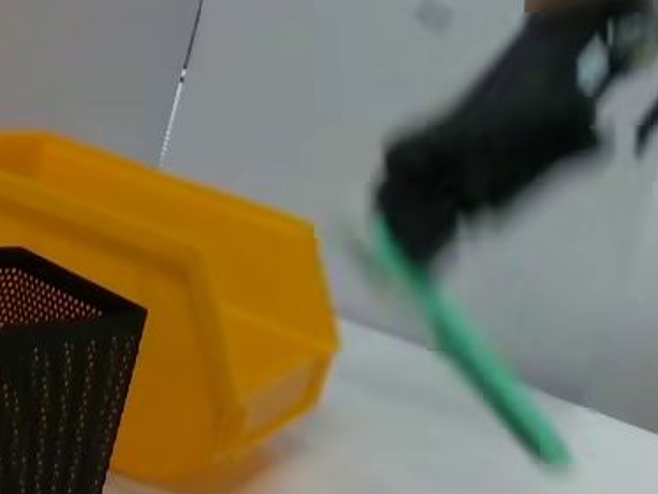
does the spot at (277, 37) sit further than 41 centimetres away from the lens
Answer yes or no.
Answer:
yes
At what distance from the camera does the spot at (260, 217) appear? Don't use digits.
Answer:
fifty-eight centimetres
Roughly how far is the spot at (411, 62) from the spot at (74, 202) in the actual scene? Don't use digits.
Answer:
forty-five centimetres
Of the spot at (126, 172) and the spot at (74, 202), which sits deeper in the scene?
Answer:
the spot at (126, 172)
